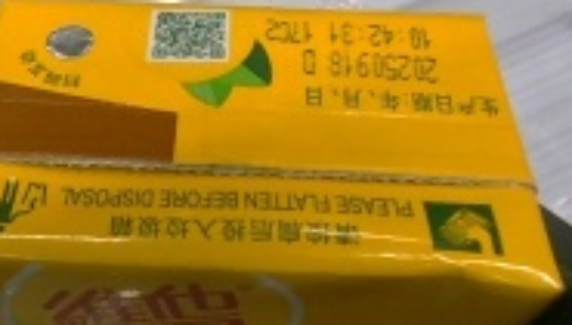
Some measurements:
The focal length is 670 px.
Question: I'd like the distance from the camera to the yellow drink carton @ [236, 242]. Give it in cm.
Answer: 6.9 centimeters

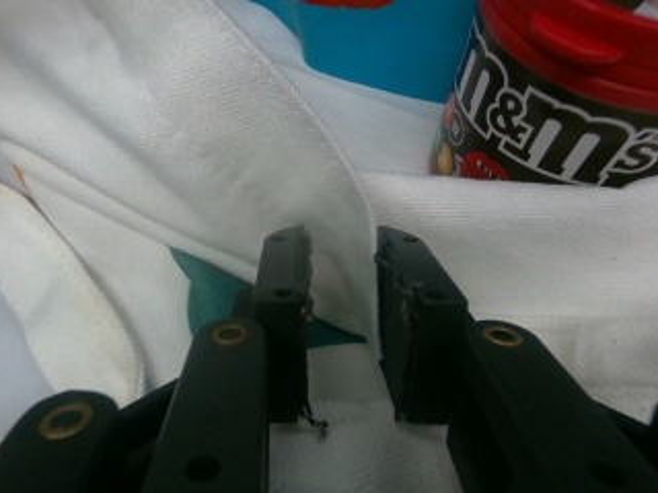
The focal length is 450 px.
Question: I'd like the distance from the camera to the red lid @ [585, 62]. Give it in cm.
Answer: 8.5 centimeters

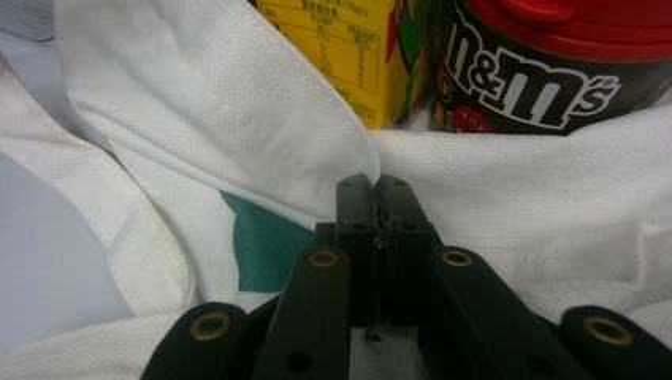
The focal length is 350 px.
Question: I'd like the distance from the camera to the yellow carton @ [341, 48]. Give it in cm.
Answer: 11.0 centimeters

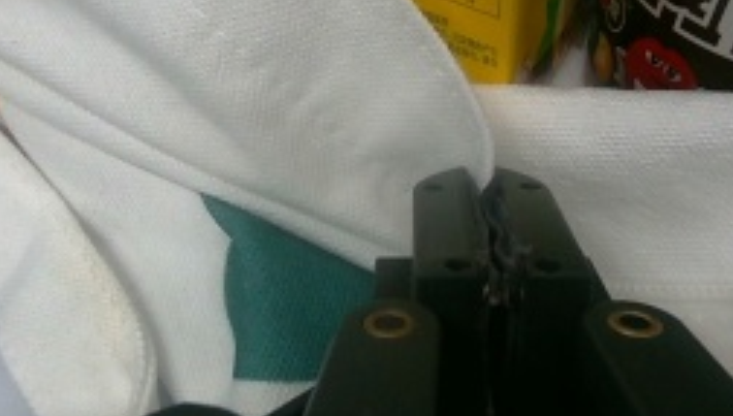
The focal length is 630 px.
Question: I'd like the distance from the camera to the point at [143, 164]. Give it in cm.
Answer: 11.7 centimeters

